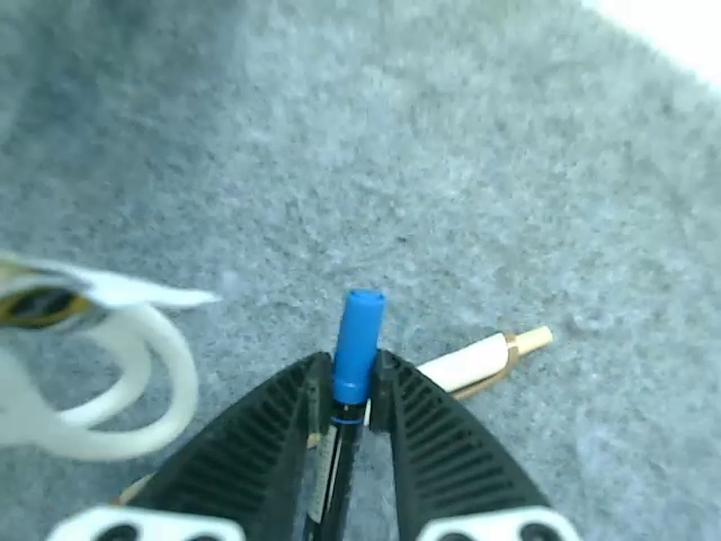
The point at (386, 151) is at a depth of 15.7 cm.
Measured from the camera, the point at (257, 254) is 15.9 cm away.
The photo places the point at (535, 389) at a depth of 15.7 cm.
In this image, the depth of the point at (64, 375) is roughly 16.4 cm.
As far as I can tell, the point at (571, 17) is 15.4 cm from the camera.
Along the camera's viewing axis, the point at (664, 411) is 15.5 cm out.
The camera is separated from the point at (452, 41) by 15.5 cm.
